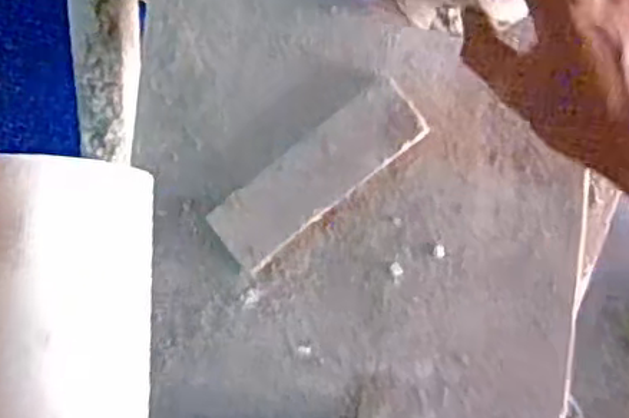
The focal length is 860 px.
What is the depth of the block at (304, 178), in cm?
53.4
